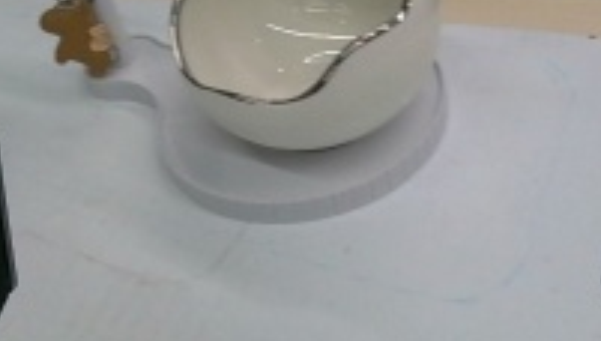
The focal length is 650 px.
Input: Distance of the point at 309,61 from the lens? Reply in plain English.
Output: 380 mm from the camera.
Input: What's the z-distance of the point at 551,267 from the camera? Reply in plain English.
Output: It's roughly 289 mm from the lens.
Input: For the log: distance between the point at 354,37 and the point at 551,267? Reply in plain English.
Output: roughly 162 mm
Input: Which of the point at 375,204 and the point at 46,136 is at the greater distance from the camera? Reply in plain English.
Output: Farther: the point at 46,136
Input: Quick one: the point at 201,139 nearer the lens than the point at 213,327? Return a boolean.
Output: False
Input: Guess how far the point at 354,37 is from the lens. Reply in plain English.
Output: The point at 354,37 sits about 372 mm away.
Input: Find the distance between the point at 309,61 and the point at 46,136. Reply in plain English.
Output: About 185 mm, straight-line.
